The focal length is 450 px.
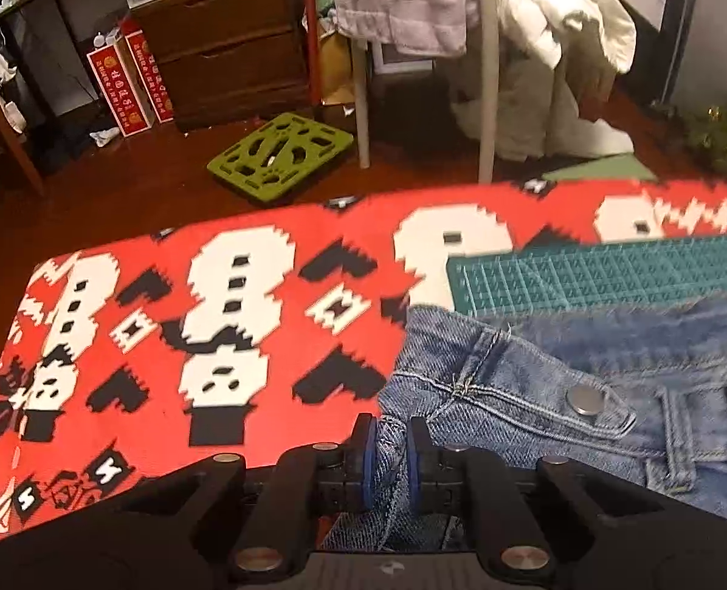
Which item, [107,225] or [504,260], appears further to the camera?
[107,225]

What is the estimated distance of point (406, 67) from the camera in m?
1.43

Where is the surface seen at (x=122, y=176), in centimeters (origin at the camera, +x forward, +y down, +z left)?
(133.7, -40.6, 81.2)

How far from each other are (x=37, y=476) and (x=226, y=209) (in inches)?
38.99

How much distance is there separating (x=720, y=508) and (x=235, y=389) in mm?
241

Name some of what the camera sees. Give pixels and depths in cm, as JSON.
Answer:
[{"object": "green plastic board", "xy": [278, 157], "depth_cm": 111.6}, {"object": "red patterned blanket", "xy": [181, 336], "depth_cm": 24.8}, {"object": "green cutting mat", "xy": [625, 275], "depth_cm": 23.4}]

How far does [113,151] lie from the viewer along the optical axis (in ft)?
4.80

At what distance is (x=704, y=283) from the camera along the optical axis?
22.4cm

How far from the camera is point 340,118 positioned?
1.26 meters

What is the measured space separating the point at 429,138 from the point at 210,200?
0.61 m

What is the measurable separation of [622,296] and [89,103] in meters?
2.20

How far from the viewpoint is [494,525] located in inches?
2.63

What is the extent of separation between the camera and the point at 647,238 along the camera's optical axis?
250 mm

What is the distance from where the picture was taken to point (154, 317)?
260mm

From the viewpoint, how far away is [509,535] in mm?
63

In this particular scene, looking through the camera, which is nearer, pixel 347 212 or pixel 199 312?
pixel 199 312

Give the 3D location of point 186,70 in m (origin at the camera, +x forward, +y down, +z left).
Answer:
(1.245, -0.722, 0.573)

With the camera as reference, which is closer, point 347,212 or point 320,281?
point 320,281
